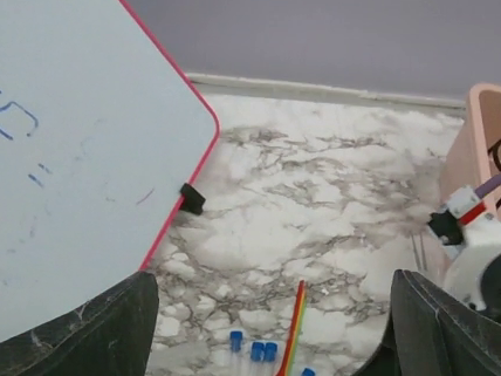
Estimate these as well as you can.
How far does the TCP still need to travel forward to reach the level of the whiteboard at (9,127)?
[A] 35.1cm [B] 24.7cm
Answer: [B] 24.7cm
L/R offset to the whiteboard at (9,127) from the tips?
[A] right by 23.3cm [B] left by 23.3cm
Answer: [B] left by 23.3cm
